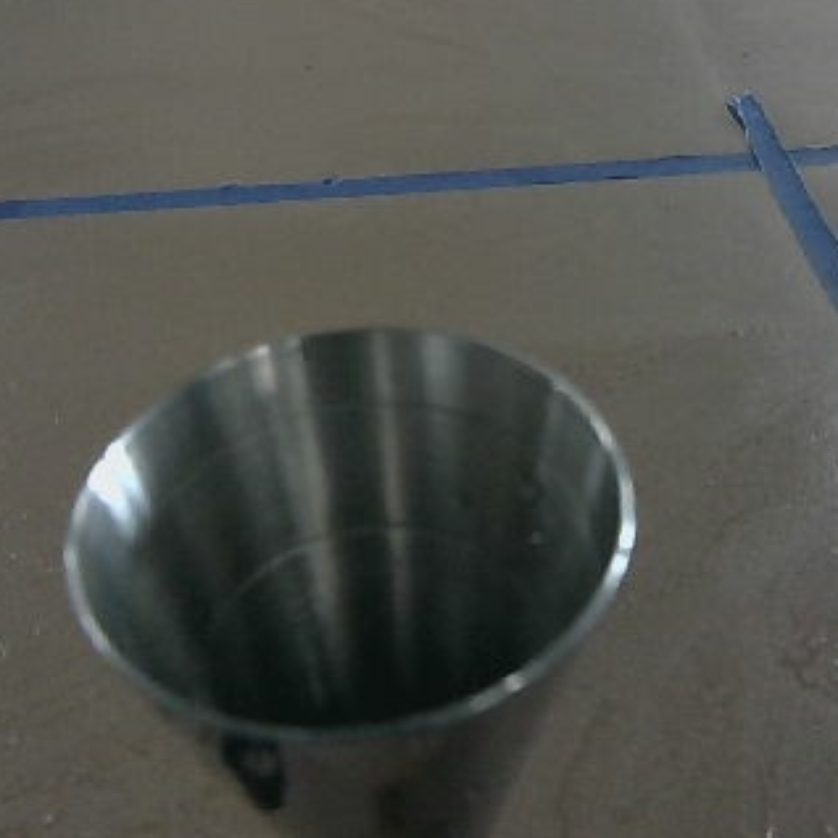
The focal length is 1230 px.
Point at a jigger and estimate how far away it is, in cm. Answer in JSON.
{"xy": [346, 552], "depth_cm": 14.0}
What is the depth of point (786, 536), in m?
0.253
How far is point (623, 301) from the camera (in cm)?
32.0
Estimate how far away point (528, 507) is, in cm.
13.1
